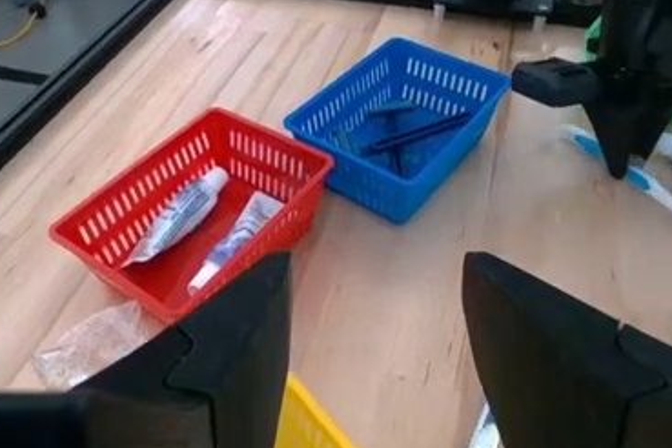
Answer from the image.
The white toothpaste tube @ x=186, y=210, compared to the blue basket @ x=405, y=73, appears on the left side in the image.
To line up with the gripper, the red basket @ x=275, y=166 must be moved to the right in this image.
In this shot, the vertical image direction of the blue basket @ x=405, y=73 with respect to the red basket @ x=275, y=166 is up.
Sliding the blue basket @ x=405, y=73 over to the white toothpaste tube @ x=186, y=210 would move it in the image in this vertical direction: down.
